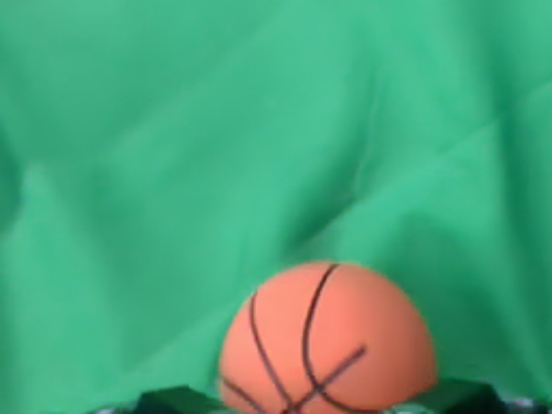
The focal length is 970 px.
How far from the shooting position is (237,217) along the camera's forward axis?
0.310 metres

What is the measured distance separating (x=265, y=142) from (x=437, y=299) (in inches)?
2.86

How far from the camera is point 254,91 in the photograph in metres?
0.306

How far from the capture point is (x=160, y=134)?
1.022ft

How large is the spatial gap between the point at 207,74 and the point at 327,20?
0.042 meters

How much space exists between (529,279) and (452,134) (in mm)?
51

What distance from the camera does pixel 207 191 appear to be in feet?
1.020

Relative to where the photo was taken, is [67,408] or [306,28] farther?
[67,408]

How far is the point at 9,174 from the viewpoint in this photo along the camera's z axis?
320 mm

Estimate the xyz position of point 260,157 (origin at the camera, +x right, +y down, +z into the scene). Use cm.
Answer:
(-0.5, -1.6, 30.7)

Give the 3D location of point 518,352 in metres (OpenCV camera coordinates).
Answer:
(0.075, 0.045, 0.300)

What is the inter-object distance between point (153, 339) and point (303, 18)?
11.3cm

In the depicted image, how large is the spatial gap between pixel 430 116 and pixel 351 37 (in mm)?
35

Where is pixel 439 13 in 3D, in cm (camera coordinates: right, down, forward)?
(5.1, -6.0, 29.5)

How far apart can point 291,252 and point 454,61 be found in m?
0.079

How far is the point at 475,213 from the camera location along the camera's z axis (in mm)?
299

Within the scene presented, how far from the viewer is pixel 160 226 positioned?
0.314 metres

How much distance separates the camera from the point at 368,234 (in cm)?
30.4

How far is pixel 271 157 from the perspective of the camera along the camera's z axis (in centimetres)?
30.7

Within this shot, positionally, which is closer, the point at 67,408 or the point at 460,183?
the point at 460,183
